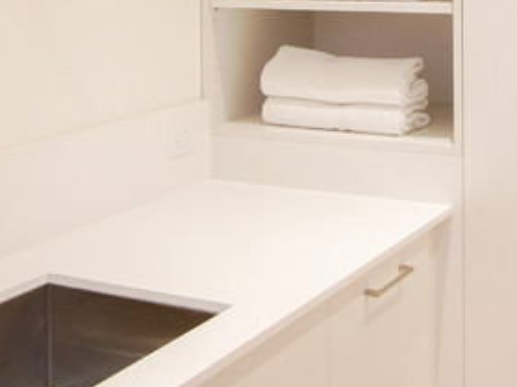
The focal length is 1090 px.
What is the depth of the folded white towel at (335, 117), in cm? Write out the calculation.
Edge pixels: (261, 113), (428, 123)
Real size ≈ 37.6 cm
Apparent size = √((428 − 261)² + (123 − 113)²) = 167 px
Distance = focal length × real size / apparent size = 1090 × 37.6 / 167 = 245.4 cm
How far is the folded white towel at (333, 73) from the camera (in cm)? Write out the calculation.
Edge pixels: (261, 72), (426, 86)
Real size ≈ 37.3 cm
Apparent size = √((426 − 261)² + (86 − 72)²) = 166 px
Distance = focal length × real size / apparent size = 1090 × 37.3 / 166 = 244.9 cm
